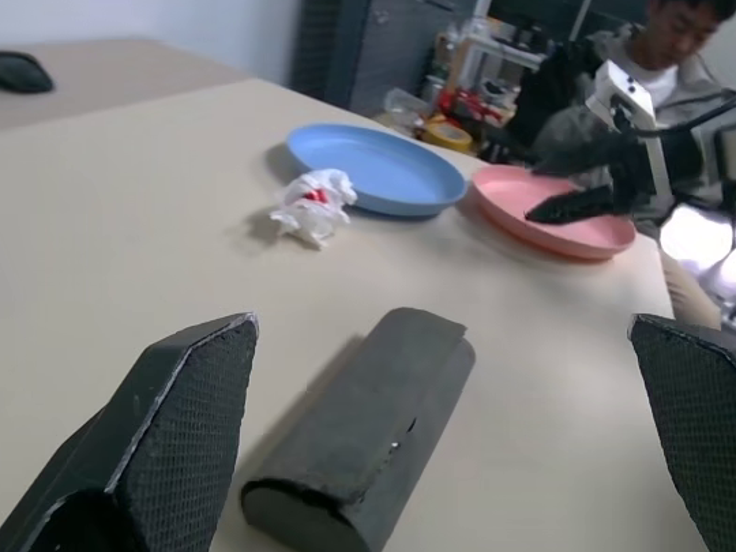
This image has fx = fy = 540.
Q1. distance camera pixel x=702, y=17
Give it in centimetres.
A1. 103.1

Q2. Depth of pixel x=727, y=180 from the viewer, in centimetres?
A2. 39.2

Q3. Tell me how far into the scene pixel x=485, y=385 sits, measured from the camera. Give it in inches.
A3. 13.3

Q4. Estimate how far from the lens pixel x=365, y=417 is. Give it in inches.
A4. 9.4

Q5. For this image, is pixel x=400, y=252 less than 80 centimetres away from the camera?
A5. yes

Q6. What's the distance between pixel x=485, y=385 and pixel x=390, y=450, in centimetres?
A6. 13.0

